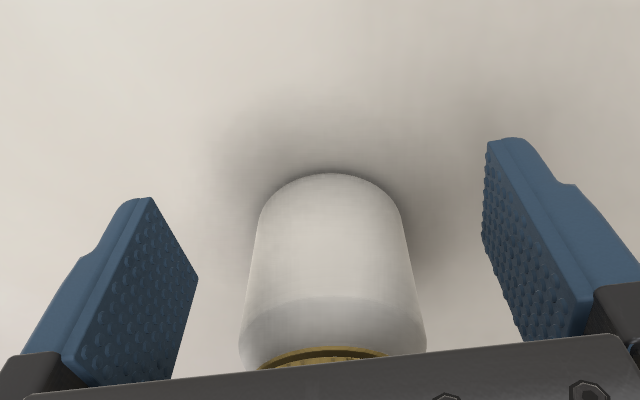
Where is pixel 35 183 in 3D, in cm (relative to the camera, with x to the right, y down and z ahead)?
(-13.1, -0.8, 19.7)

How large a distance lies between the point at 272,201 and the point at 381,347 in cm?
8.2

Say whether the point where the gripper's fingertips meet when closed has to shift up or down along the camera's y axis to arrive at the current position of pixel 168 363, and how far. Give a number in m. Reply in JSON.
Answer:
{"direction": "down", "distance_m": 0.040}

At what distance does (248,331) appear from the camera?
147mm

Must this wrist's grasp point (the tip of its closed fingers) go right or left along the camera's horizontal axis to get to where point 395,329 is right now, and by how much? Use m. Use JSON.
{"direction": "right", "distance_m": 0.023}

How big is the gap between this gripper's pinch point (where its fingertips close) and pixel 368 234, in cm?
3.6

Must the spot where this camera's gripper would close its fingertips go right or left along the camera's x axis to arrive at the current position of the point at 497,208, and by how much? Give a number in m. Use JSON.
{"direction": "right", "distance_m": 0.046}

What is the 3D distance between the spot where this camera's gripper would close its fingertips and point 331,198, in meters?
0.043

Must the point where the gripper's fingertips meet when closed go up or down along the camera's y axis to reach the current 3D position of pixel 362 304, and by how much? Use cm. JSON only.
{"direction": "down", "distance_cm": 2.8}

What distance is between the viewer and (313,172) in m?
0.192

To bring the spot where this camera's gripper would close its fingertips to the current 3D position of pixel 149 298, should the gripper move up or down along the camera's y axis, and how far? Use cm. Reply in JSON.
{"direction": "down", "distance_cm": 2.1}

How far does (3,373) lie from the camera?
8.3 centimetres

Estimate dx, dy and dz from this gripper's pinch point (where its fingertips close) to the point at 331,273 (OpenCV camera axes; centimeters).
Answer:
(0.3, 1.9, 1.2)

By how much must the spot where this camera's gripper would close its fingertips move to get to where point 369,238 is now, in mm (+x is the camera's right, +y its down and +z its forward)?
(17, 9, 29)

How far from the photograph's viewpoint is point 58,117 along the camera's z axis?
17.5 cm

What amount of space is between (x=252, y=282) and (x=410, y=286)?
5.9cm

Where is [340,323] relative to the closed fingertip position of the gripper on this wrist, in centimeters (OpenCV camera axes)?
(0.5, 3.3, 0.3)

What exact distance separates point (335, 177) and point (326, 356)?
80mm

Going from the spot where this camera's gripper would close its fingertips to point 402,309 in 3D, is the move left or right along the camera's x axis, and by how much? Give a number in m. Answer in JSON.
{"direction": "right", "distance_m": 0.026}

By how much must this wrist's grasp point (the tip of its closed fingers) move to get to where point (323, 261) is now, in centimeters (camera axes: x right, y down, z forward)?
(0.0, 1.6, 1.7)
